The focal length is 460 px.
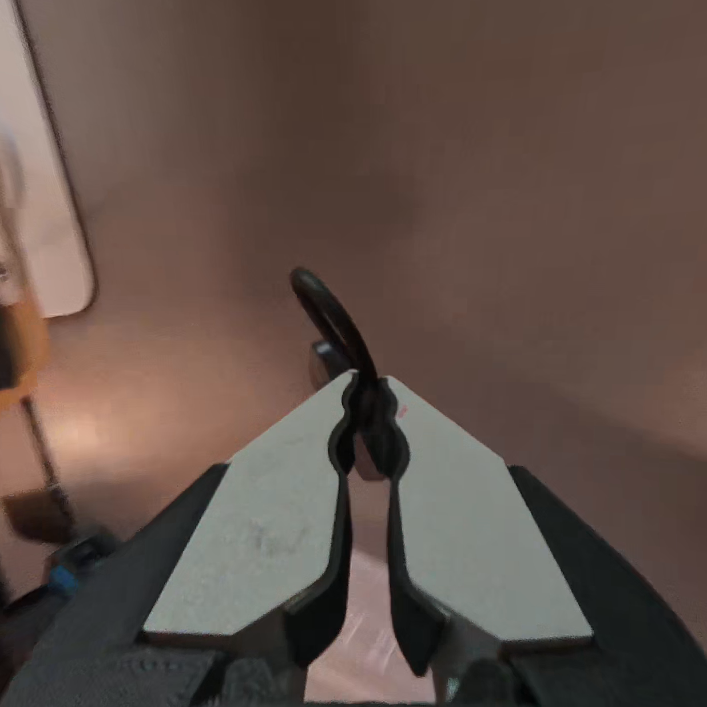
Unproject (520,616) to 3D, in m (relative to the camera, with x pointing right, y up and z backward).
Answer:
(0.024, -0.038, -0.060)

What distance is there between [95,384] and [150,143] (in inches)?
7.65

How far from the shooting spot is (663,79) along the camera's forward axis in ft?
0.65

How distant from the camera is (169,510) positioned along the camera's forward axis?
82 mm

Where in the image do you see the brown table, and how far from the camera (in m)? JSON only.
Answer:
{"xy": [596, 170], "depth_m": 0.213}

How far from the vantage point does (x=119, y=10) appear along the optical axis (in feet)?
1.02

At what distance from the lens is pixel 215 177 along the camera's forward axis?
0.30 metres

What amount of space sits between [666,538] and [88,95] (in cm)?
43.4

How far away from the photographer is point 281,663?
0.06 m

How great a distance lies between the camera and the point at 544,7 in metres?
0.21

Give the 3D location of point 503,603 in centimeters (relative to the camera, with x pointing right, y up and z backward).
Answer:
(2.2, -3.7, -6.2)

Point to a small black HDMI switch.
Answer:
(373, 457)

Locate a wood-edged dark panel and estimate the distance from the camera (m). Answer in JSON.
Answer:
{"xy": [2, 348], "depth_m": 0.267}

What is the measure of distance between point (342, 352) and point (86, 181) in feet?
0.93

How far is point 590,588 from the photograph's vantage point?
0.06m

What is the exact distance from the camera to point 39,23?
1.115 feet

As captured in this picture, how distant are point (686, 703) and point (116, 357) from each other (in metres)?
0.40
